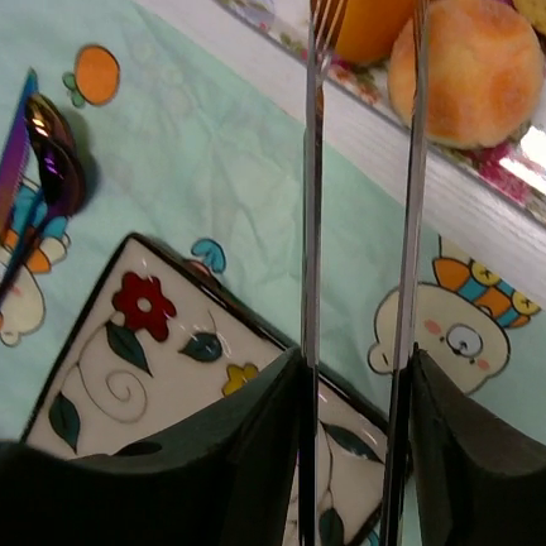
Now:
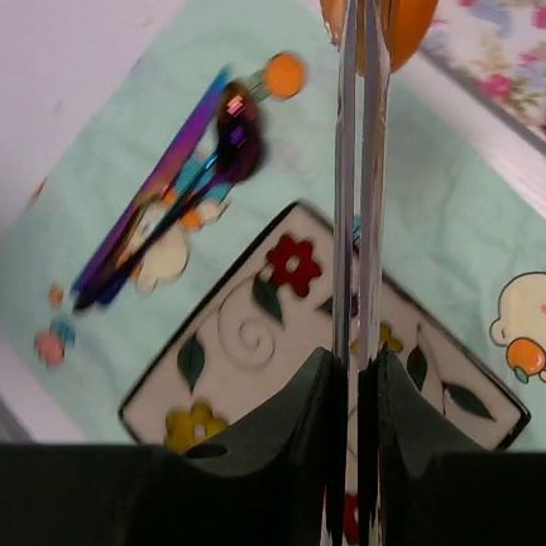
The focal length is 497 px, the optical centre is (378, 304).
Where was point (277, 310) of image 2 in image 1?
[140, 357]
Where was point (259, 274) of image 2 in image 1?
[111, 321]
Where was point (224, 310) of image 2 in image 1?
[83, 364]
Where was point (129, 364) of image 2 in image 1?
[15, 423]
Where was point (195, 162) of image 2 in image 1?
[26, 195]
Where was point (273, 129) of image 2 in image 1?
[98, 144]
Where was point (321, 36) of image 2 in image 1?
[127, 15]
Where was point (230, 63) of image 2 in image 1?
[34, 67]
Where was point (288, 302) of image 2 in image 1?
[150, 347]
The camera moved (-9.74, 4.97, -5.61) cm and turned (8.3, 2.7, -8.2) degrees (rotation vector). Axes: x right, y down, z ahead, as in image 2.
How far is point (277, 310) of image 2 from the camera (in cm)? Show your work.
Same point in image 1: (140, 357)
Lens distortion: small
Corrected for the turn = (140, 357) rotated by (-8.3, -2.7, 8.2) degrees = (94, 395)
Shift in x = 94 - 277 = -183 px
Pixels from centre = 94 - 378 = -284 px
Depth = (focal length * move right - pixels from centre * move ahead) / shift = (497 * (-9.74) - (-284) * (-5.61)) / (-183) = (-4840.78 - 1593.24) / (-183) = -6434.02 / (-183) = 35.2 cm
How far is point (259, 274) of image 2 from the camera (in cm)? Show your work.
Same point in image 1: (111, 321)
Lens distortion: small
Corrected for the turn = (111, 321) rotated by (-8.3, -2.7, 8.2) degrees = (72, 353)
Shift in x = 72 - 259 = -187 px
Pixels from centre = 72 - 378 = -306 px
Depth = (focal length * move right - pixels from centre * move ahead) / shift = (497 * (-9.74) - (-306) * (-5.61)) / (-187) = (-4840.78 - 1716.66) / (-187) = -6557.44 / (-187) = 35.1 cm
